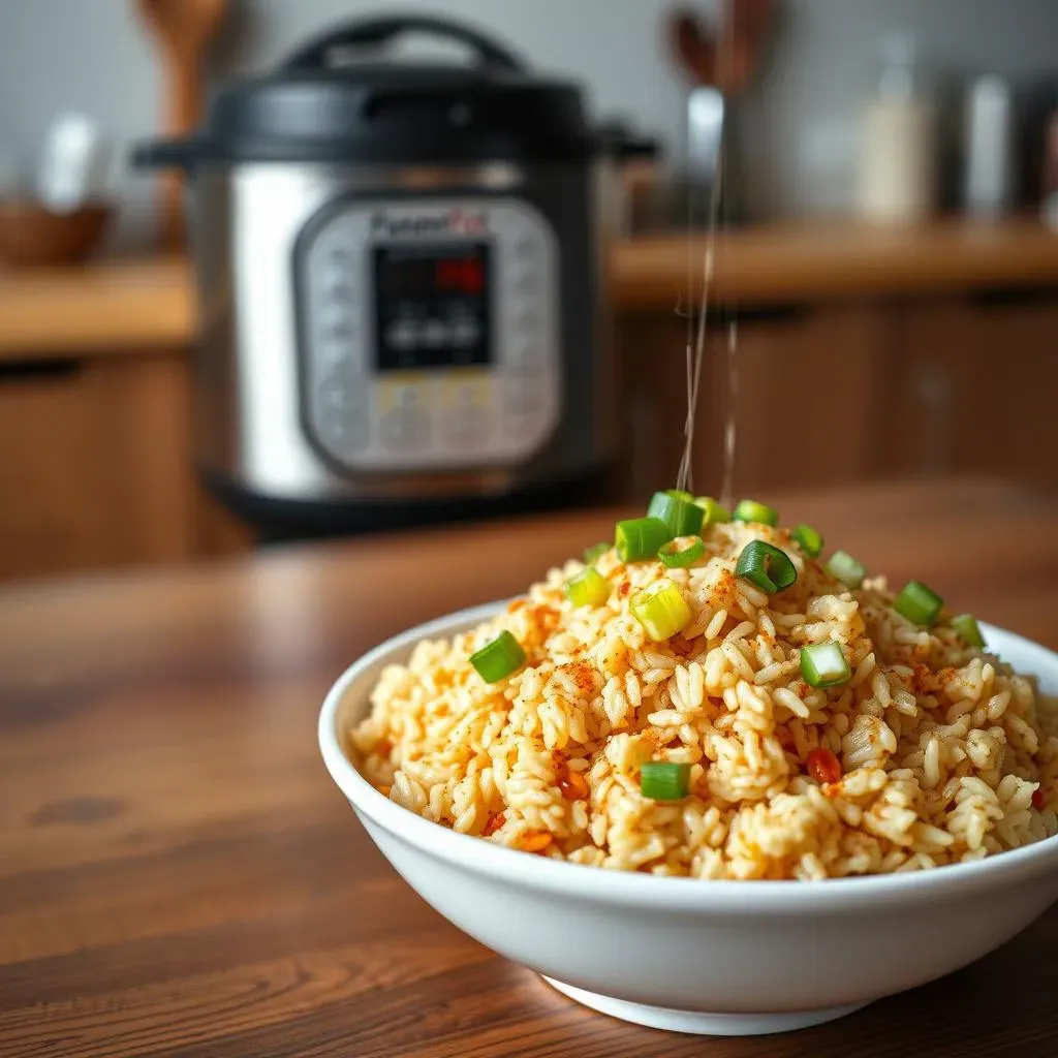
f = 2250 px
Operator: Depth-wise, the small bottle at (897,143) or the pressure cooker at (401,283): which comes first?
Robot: That's the pressure cooker.
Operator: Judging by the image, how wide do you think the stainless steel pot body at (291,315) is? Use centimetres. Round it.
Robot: The stainless steel pot body at (291,315): about 24 cm.
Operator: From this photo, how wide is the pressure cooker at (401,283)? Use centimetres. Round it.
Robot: Somewhere near 29 cm.
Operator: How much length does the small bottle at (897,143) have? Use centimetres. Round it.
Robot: I'd put the small bottle at (897,143) at 16 cm.
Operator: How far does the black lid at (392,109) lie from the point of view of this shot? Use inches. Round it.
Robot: 50 in.
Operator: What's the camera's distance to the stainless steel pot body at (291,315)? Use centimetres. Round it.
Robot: It's 132 cm away.
